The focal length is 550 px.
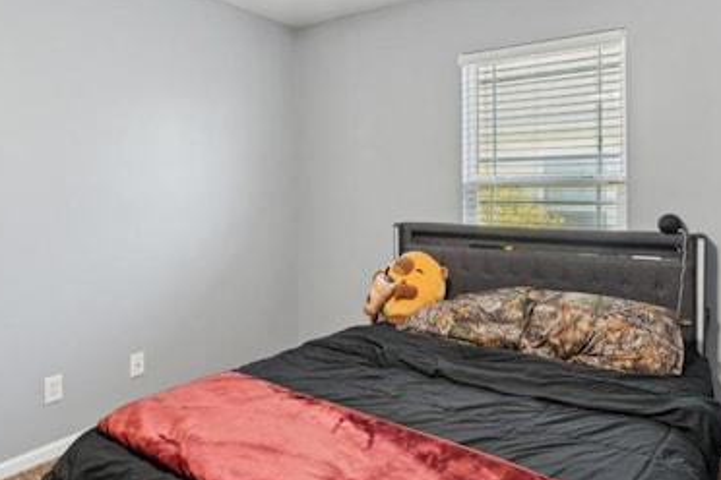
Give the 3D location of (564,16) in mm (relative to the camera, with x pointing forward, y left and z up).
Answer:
(2830, -1106, 1213)

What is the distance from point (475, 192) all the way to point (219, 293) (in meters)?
1.74

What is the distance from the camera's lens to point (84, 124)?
2793mm

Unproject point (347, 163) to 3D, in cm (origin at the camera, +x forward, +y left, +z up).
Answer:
(379, 8, 55)

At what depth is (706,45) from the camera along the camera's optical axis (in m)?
2.46

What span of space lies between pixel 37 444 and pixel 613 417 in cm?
257

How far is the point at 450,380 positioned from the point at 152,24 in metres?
2.49

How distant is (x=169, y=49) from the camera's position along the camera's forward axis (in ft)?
10.3

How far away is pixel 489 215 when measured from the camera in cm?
324

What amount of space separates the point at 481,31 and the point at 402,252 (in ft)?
4.67

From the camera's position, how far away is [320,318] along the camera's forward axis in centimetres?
405

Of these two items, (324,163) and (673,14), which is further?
(324,163)

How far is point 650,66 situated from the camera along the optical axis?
103 inches

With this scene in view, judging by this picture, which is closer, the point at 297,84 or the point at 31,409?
the point at 31,409

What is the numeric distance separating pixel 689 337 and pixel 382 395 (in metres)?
1.51

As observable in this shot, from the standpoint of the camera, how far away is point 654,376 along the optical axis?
2.12 metres

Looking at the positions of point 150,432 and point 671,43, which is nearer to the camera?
point 150,432

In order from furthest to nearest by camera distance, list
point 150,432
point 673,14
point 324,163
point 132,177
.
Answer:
point 324,163 → point 132,177 → point 673,14 → point 150,432

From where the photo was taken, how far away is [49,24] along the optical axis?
2.61m

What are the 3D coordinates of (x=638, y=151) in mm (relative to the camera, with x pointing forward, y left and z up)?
(2701, -1405, 452)

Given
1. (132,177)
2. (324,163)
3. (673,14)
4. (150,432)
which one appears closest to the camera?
(150,432)

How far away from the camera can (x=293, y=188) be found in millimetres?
4063

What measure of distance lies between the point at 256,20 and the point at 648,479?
11.1 feet
